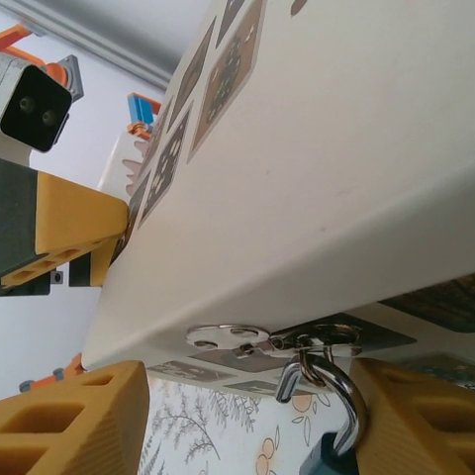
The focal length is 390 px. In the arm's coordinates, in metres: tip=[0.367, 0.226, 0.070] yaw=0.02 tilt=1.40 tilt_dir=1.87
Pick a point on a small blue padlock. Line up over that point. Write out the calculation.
Small blue padlock: at (333, 457)
Spot straight below the gripper: (247, 378)
Offset right in the picture ≈ 0.005 m
Offset up in the picture ≈ -0.016 m
Picture right, in the arm's axes = (cos(yaw), sin(yaw)) = (cos(0.02), sin(0.02)) = (1.000, 0.020)
Picture up, in the arm's axes = (-sin(yaw), cos(yaw)) = (-0.020, 1.000)
Move = offset right × picture right + offset up × picture up = 0.005 × (1.000, 0.020) + (-0.016) × (-0.020, 1.000) = (0.005, -0.016) m
New position = tip + move = (0.367, 0.226) + (0.005, -0.016) = (0.372, 0.210) m
Distance to move = √(0.005² + (-0.016)²) = 0.017 m
Already lined up (within 0.02 m)? 0.017 < 0.02, so yes
